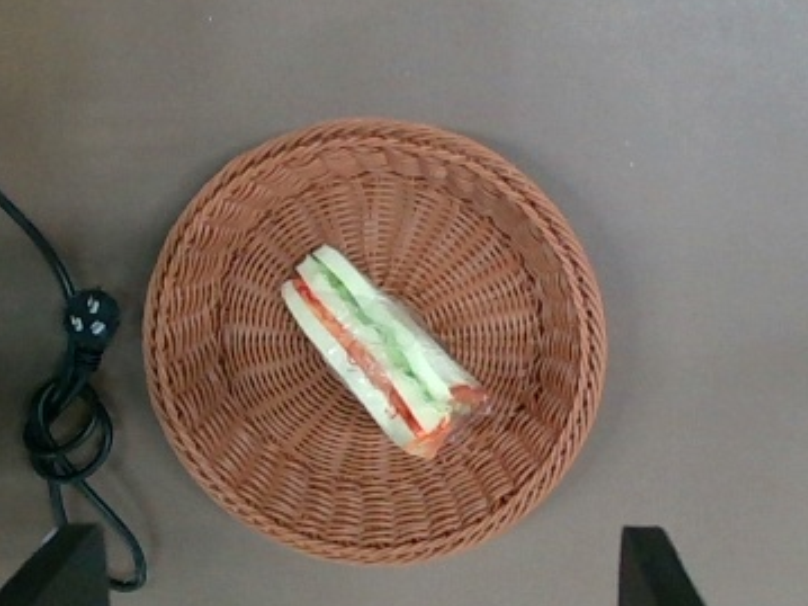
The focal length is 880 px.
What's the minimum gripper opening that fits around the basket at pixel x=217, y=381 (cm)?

28.9 centimetres

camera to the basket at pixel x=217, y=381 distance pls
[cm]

59.4 centimetres

